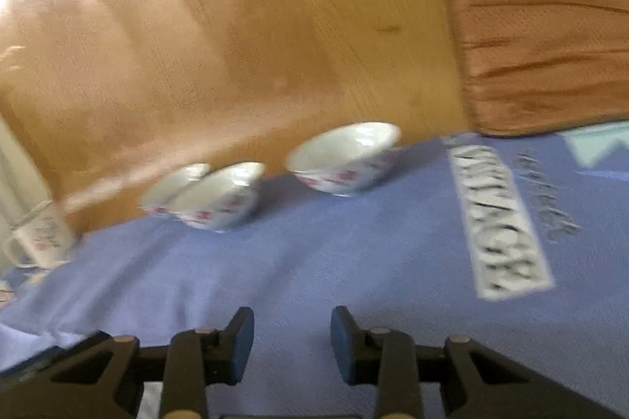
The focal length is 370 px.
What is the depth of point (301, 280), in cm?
21.3
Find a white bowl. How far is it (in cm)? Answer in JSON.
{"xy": [222, 198], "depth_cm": 28.6}
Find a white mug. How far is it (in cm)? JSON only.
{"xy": [42, 234], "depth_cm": 46.2}
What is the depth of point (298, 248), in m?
0.244
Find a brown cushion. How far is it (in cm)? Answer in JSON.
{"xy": [543, 52], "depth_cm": 26.2}
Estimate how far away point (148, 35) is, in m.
0.384
